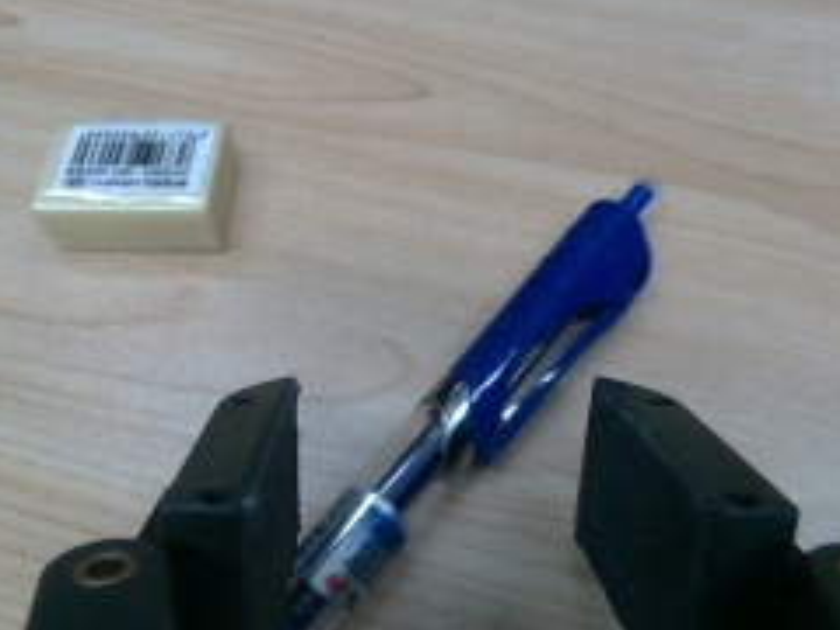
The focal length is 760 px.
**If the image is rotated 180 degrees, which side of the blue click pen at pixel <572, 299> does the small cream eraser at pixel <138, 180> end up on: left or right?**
right

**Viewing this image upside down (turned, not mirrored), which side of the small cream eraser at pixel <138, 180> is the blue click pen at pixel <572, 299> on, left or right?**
left

